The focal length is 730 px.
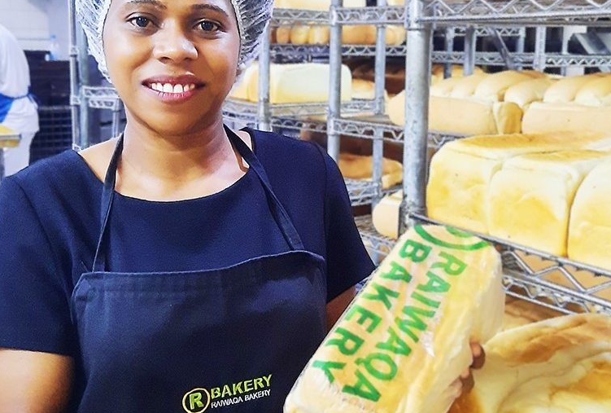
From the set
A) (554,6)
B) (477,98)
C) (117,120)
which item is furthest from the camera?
(117,120)

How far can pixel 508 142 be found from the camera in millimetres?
1578

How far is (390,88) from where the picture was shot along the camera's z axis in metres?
4.46

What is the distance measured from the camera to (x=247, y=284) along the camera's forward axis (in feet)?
3.82

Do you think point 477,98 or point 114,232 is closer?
point 114,232

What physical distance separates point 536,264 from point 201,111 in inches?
32.1

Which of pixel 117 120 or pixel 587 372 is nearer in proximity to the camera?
pixel 587 372

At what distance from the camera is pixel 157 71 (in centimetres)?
109

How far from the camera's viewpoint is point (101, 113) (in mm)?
6586

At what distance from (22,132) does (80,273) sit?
4515 mm

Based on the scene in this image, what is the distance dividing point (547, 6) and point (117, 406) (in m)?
0.97

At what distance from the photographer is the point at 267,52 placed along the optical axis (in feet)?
10.7

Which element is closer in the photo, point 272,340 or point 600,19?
point 272,340

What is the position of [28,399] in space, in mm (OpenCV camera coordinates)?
(-382, 266, 1043)

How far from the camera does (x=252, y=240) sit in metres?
1.22

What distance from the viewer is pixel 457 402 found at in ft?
4.06

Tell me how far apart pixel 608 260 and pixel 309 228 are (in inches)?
21.0

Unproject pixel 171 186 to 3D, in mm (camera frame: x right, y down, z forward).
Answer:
(-223, -34, 1232)

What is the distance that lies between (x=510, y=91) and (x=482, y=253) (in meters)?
1.56

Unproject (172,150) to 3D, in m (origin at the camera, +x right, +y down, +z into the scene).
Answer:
(-0.22, -0.09, 1.22)

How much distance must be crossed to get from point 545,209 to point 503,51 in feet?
8.74

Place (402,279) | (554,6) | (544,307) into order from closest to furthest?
(402,279)
(554,6)
(544,307)

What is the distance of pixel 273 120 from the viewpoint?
343 cm
